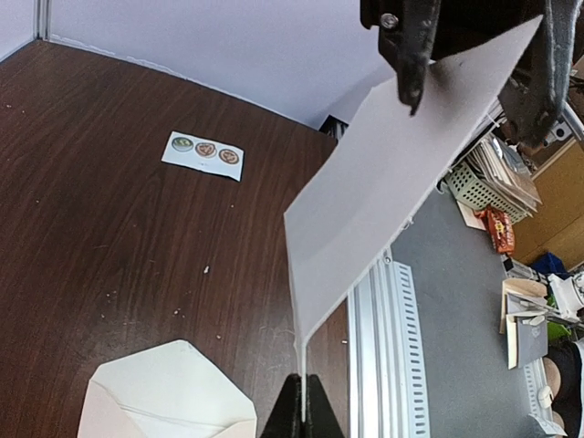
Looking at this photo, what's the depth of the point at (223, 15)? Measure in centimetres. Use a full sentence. The camera is separated from the point at (223, 15) by 46.3cm.
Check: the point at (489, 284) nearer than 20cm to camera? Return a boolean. false
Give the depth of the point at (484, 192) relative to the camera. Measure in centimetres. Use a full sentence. The photo places the point at (484, 192) at a depth of 67.2cm.
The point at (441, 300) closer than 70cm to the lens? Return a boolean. true
